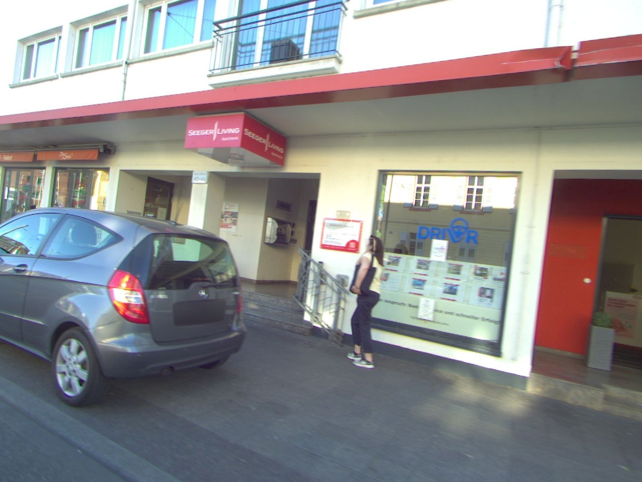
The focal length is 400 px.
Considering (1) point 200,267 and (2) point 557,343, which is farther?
(2) point 557,343

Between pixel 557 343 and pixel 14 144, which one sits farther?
pixel 14 144

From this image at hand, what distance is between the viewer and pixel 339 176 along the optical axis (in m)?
6.66

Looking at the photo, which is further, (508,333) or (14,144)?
(14,144)

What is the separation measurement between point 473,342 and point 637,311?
20.4 feet

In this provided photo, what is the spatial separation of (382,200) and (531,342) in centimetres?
292

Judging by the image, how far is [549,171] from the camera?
17.5ft

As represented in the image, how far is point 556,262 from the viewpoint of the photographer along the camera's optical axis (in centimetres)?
693

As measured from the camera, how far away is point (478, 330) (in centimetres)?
569

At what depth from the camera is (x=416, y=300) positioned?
614 cm

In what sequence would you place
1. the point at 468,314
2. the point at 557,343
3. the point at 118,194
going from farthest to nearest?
the point at 118,194 → the point at 557,343 → the point at 468,314

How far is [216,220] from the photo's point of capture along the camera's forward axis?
834cm

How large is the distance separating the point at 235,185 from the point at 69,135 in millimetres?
4101

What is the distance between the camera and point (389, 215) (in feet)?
30.5

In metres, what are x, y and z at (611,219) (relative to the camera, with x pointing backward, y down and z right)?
(-6.69, -0.33, 4.67)

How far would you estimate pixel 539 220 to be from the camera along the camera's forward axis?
5341mm

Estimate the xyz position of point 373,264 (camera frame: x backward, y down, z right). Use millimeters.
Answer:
(-5351, 301, 693)

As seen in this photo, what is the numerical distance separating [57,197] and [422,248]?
34.6ft

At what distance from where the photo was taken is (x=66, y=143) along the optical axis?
10.2m

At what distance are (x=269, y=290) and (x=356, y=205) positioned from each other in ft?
13.4

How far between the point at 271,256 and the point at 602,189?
6.91 m

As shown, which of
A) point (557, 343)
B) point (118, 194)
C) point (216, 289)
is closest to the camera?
point (216, 289)

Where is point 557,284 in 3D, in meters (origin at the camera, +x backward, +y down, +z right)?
(-6.89, 0.72, 3.95)
